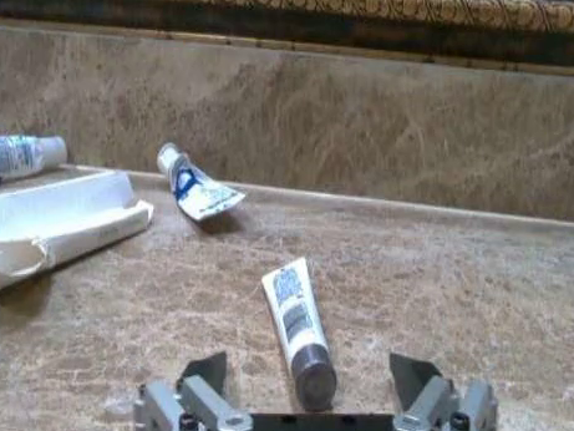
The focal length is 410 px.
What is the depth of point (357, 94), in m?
0.46
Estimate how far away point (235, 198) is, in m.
0.39
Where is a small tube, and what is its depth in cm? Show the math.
Location: (299, 331)
Opposite edges: (279, 342), (323, 330)
Size in the image = √((323 − 279)² + (342 − 330)²) = 46 px
True size ≈ 2.6 cm
Depth = focal length × true size / size in the image = 410 × 2.6 / 46 = 23.2 cm
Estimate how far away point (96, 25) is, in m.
0.48
